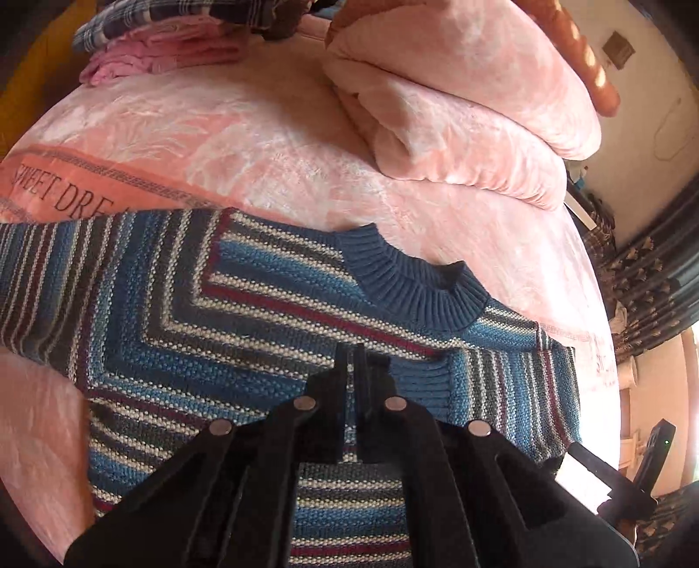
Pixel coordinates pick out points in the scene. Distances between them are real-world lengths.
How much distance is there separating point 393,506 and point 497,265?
1.158 feet

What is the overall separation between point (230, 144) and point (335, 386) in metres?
0.328

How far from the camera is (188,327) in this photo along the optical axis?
174 millimetres

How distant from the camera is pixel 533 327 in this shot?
0.316m

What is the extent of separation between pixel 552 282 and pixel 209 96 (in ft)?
2.353

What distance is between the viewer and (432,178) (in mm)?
365

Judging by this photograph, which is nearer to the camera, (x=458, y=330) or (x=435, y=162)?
(x=458, y=330)

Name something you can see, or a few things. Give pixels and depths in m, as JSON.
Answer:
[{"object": "folded pink quilt", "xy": [459, 109], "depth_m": 0.297}]

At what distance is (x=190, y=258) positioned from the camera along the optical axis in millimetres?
195

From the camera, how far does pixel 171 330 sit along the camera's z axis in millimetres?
167

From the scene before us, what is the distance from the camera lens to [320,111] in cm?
38.5

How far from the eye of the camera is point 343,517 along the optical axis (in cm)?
15.1

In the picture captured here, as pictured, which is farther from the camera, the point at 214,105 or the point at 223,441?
the point at 214,105

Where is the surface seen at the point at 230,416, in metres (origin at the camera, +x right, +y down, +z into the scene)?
(-0.085, 0.091, 0.160)

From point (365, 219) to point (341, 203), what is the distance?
0.034m

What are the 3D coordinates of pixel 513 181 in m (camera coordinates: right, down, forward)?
(0.292, -0.191, 0.392)

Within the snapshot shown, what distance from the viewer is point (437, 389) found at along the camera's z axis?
226mm

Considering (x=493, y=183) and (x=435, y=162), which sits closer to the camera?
(x=435, y=162)
